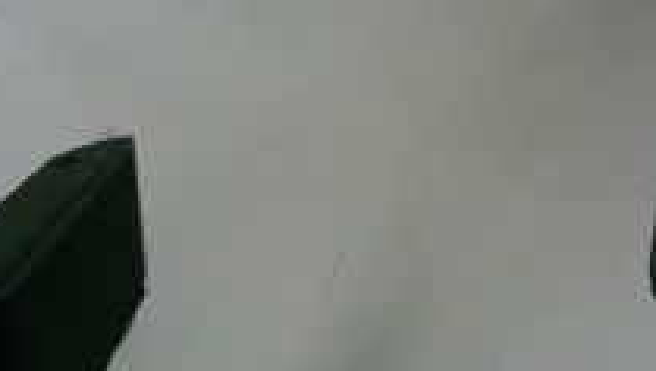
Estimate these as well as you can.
how far pixel (x=180, y=36) from pixel (x=76, y=290)
A: 4 inches
B: 1 inch
C: 2 inches
D: 7 inches
D: 7 inches
how far pixel (x=481, y=369) from pixel (x=177, y=297)
A: 3 inches
B: 7 inches
A: 3 inches
how far pixel (x=123, y=237) from pixel (x=497, y=259)
A: 2 inches
B: 5 inches
B: 5 inches
How far back from the lens is pixel (x=494, y=237)?
A: 13 inches
B: 8 inches
C: 21 inches
B: 8 inches
I'm trying to tell which is farther from the camera, pixel (x=177, y=297) or pixel (x=180, y=36).
A: pixel (x=180, y=36)
B: pixel (x=177, y=297)
A: pixel (x=180, y=36)
What's the depth of pixel (x=76, y=290) in this frame?
A: 3 inches
B: 13 inches
C: 6 inches
A: 3 inches
Less than 8 inches between the lens and pixel (x=123, y=237)?
A: Yes
B: No
A: Yes
Find the depth of pixel (x=497, y=259).
A: 13 inches
B: 8 inches
B: 8 inches
